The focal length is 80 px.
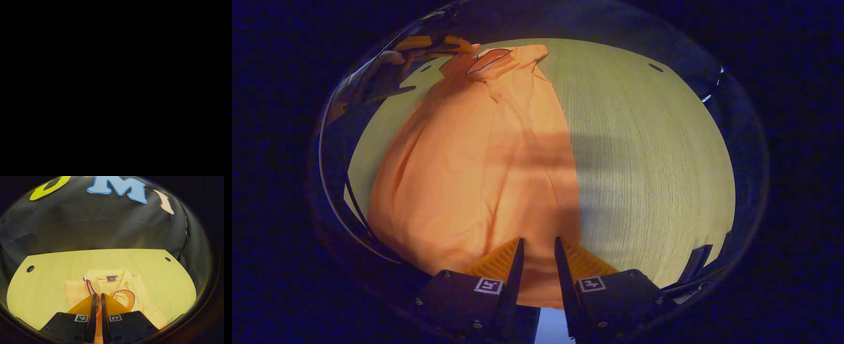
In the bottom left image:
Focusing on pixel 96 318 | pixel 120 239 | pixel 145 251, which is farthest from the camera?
pixel 145 251

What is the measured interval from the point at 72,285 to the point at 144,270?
11.51 inches

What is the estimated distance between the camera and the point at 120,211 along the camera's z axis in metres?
0.301

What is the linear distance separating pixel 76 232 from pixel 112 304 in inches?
14.35

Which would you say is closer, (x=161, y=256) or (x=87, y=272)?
(x=87, y=272)

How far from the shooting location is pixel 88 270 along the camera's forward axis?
10.44 inches

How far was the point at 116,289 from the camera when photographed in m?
0.219

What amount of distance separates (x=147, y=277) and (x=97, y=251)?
28.9 cm

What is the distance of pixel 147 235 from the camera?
43.8 cm

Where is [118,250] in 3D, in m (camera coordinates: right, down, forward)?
(0.035, -0.060, 0.428)

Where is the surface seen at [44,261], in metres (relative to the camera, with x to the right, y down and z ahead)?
(-0.342, 0.008, 0.265)

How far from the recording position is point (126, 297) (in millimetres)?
186

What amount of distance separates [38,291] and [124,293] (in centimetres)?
28.9

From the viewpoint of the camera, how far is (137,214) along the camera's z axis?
33.1 cm

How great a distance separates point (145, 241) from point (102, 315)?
0.518m

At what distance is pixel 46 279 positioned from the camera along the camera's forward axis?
195mm

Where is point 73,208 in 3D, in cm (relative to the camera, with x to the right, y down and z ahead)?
(-15.6, -27.0, 23.0)

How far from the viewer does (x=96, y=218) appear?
0.981 ft

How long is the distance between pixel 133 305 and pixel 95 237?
14.62 inches

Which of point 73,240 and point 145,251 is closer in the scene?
point 73,240

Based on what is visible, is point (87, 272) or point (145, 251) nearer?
point (87, 272)

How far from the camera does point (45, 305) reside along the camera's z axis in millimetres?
111

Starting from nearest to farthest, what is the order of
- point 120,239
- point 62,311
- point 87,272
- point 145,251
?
point 62,311, point 87,272, point 120,239, point 145,251
